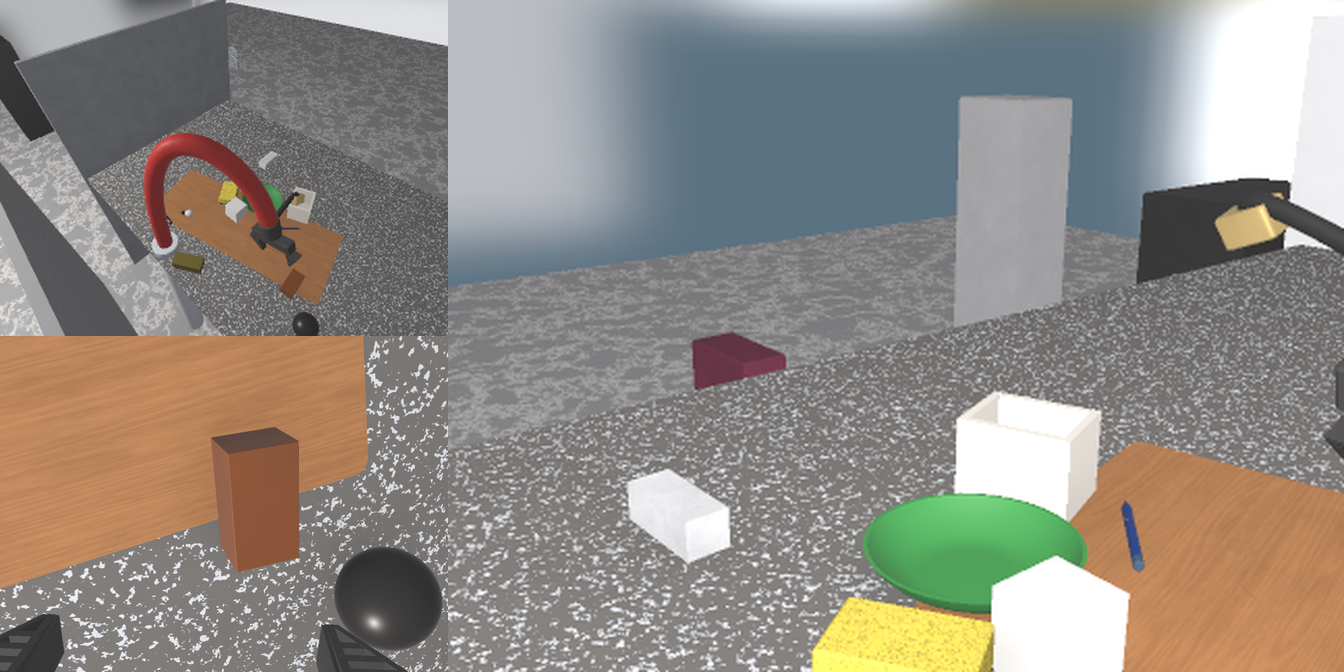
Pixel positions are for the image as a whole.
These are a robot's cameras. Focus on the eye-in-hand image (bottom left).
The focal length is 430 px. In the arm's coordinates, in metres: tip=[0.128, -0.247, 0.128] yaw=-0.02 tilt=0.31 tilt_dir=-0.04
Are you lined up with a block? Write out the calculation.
Block: pixel (258, 497)
Going straight down, the gripper lands at: (146, 509)
Error right in the image ≈ 0.054 m
Error up in the image ≈ 0.015 m
Image right, in the arm's axes = (cos(yaw), sin(yaw)) = (cos(-0.02), sin(-0.02)) = (1.000, -0.020)
Image up, in the arm's axes = (-sin(yaw), cos(yaw)) = (0.020, 1.000)
Move = error right × image right + error up × image up = 0.054 × (1.000, -0.020) + 0.015 × (0.020, 1.000) = (0.054, 0.014) m
Goal = tip + move = (0.128, -0.247) + (0.054, 0.014) = (0.182, -0.233) m
Distance to move = √(0.054² + 0.014²) = 0.056 m
Lined up (within 0.02 m)? 0.056 ≥ 0.02, so no
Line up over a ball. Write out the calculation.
Ball: pixel (388, 598)
Going straight down, the gripper lands at: (146, 509)
Error right in the image ≈ 0.132 m
Error up in the image ≈ -0.047 m
Image right, in the arm's axes = (cos(yaw), sin(yaw)) = (cos(-0.02), sin(-0.02)) = (1.000, -0.020)
Image up, in the arm's axes = (-sin(yaw), cos(yaw)) = (0.020, 1.000)
Move = error right × image right + error up × image up = 0.132 × (1.000, -0.020) + (-0.047) × (0.020, 1.000) = (0.131, -0.050) m
Goal = tip + move = (0.128, -0.247) + (0.131, -0.050) = (0.259, -0.297) m
Distance to move = √(0.131² + (-0.050)²) = 0.140 m
Lined up already (within 0.02 m)? 0.140 ≥ 0.02, so no
